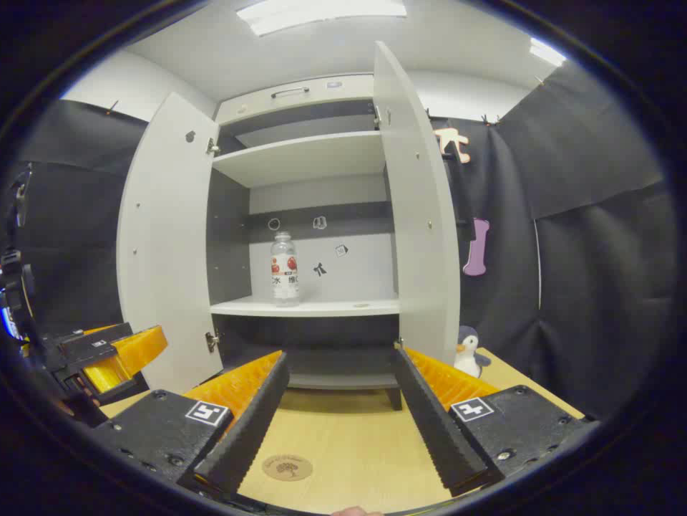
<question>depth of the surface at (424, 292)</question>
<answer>29.3 cm</answer>
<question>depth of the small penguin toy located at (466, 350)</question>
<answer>55.0 cm</answer>
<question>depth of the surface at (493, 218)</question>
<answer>93.7 cm</answer>
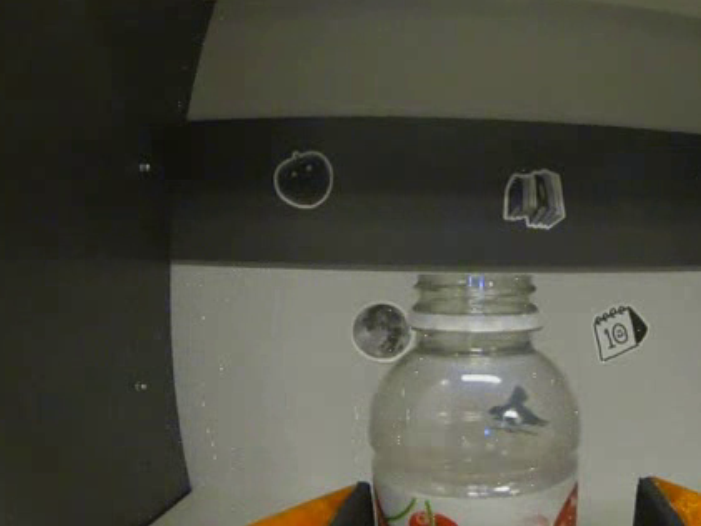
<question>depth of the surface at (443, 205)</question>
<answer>34.8 cm</answer>
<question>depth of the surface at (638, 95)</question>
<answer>32.6 cm</answer>
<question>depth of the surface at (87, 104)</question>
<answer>25.9 cm</answer>
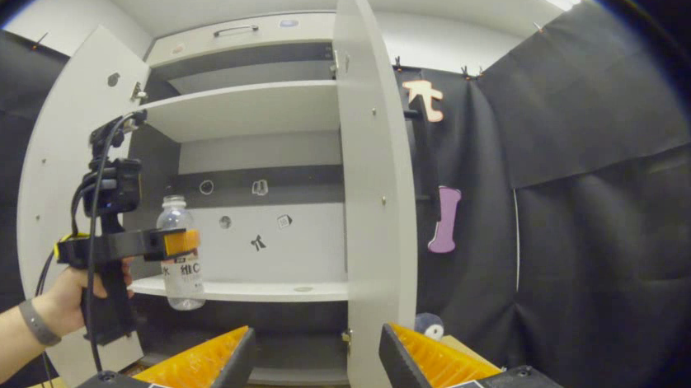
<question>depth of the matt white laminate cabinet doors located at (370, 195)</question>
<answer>29.8 cm</answer>
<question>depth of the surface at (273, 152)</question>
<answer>76.8 cm</answer>
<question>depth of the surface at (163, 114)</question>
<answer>51.1 cm</answer>
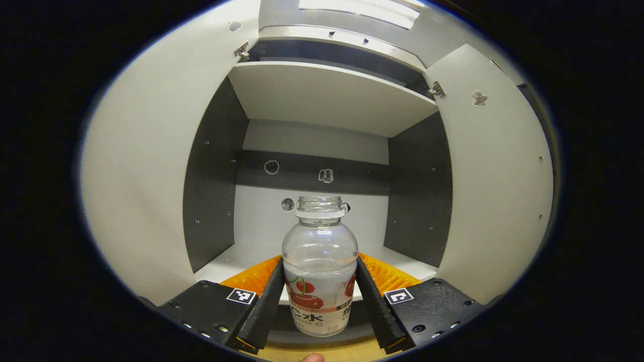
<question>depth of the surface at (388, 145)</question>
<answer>51.4 cm</answer>
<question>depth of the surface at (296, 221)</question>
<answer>44.4 cm</answer>
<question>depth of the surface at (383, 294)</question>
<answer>6.9 cm</answer>
